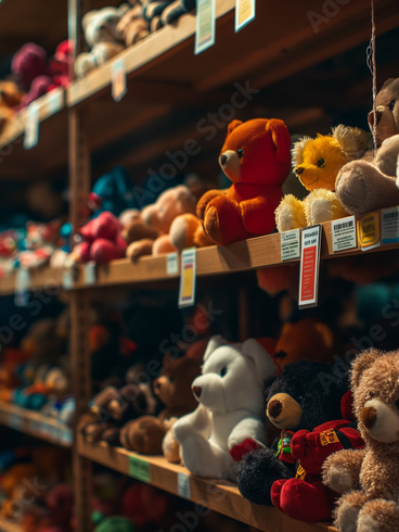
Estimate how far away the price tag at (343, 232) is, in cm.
104.6
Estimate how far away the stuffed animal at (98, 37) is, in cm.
186.9
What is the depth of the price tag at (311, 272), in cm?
108.3
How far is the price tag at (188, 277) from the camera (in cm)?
143.4
